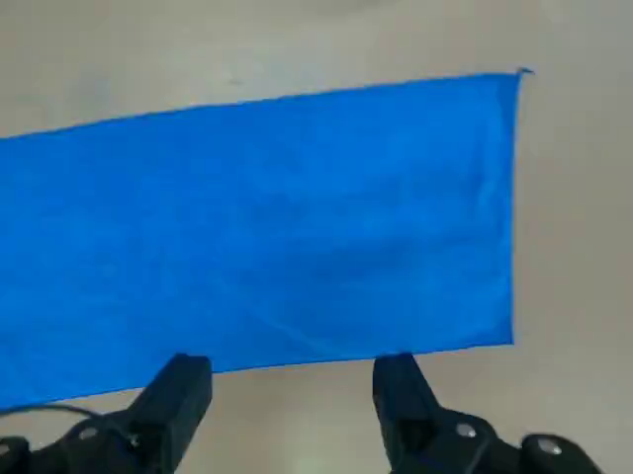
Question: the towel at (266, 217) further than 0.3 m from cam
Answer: Yep.

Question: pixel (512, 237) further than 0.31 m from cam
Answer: Yep.

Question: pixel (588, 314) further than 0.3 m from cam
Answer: Yep.

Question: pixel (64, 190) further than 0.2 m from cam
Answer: Yep.

